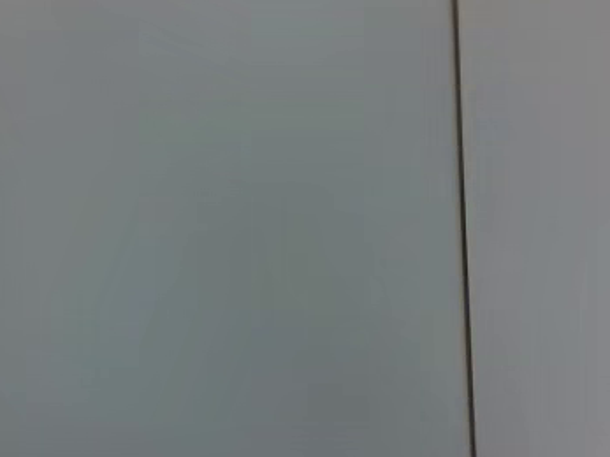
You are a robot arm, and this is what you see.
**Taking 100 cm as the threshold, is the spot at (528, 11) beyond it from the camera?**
No.

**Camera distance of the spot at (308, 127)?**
52.2 cm.

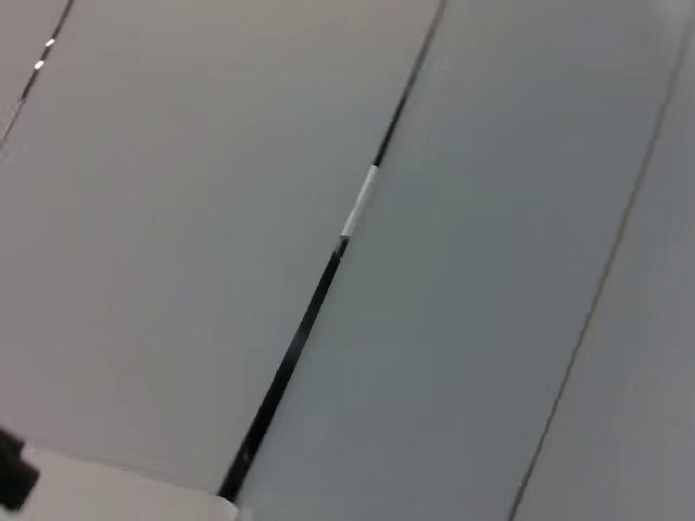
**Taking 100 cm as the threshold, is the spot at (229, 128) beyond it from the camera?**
No.

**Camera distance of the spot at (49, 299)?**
70.8 cm.

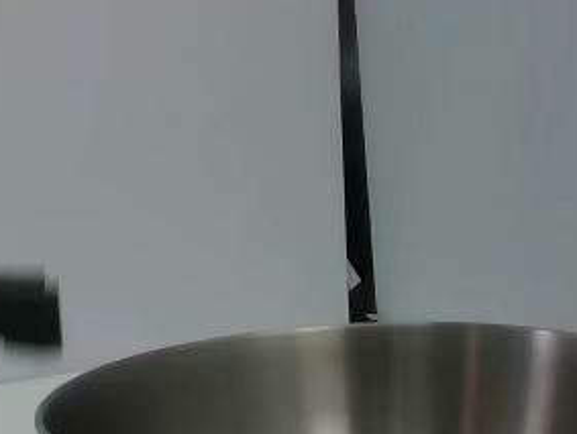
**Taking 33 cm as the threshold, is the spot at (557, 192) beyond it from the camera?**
Yes.

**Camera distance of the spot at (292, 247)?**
98.1 cm.

